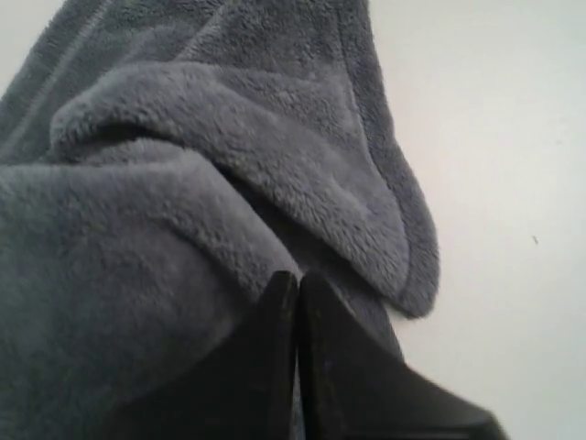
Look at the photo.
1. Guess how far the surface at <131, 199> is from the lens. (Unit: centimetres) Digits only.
14.9
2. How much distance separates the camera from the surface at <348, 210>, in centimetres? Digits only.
19.1
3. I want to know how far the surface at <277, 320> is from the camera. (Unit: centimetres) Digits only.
8.9
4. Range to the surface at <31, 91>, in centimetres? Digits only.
25.4
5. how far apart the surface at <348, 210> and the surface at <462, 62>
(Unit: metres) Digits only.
0.117
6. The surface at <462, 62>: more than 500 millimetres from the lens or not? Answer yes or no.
no
